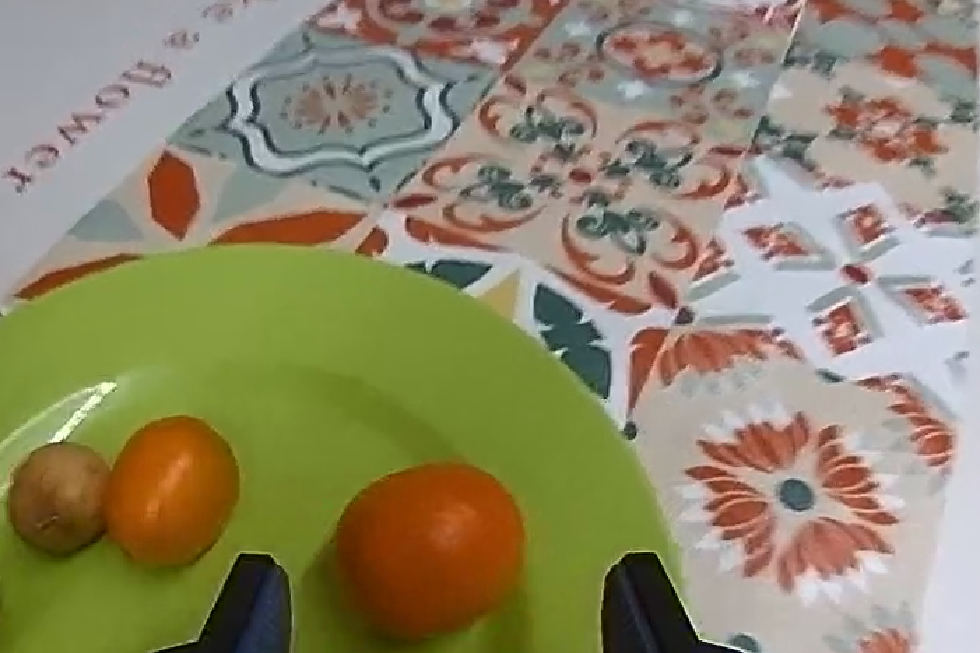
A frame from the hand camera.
In camera-relative terms, what left/right, up/down and forward/back movement carries the bright orange mandarin at (x=429, y=543) to the position of the green plate at (x=336, y=372)?
=> 1.0 inches left, then 1.2 inches up, then 2.2 inches forward
Is the bright orange mandarin at (x=429, y=543) wider than 0.7 inches across?
=> Yes
